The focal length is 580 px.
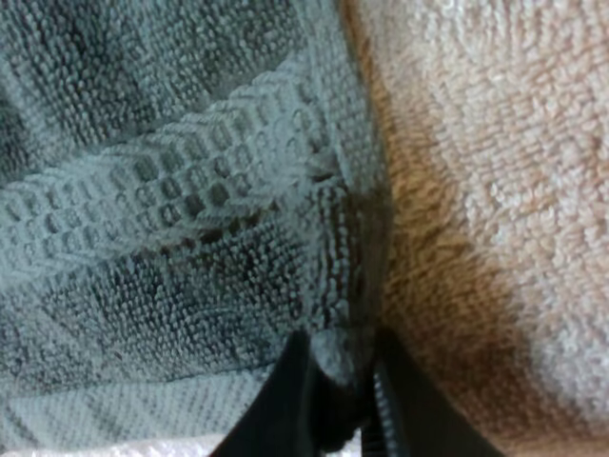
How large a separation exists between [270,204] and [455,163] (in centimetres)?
3.8

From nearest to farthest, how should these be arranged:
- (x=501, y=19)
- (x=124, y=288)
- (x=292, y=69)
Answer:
(x=501, y=19)
(x=292, y=69)
(x=124, y=288)

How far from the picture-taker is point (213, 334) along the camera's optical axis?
13.4 centimetres

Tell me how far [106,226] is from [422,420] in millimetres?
91

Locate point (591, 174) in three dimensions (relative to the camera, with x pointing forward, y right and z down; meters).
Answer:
(0.093, 0.044, -0.010)

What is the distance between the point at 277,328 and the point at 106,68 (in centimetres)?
6.7

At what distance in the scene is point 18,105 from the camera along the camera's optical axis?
0.132 meters

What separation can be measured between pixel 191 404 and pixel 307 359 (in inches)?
2.34

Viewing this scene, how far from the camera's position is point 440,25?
94 mm

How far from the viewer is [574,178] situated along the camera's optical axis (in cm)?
9.5

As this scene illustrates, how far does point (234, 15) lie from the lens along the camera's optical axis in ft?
0.365

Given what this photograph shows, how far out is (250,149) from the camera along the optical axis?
0.118m

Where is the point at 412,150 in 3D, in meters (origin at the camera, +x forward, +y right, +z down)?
(0.102, 0.018, -0.015)

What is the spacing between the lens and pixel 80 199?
136mm

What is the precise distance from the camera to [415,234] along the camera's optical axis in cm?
10.7

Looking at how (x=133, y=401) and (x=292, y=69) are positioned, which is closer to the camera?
(x=292, y=69)

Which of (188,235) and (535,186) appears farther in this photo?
(188,235)

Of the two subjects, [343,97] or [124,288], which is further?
[124,288]

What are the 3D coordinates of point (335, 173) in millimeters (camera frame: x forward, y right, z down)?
(110, 5, -12)

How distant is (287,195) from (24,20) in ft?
0.225

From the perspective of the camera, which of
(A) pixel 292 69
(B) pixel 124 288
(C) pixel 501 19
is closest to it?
(C) pixel 501 19

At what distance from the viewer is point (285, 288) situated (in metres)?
0.123

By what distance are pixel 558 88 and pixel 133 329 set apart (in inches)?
4.17
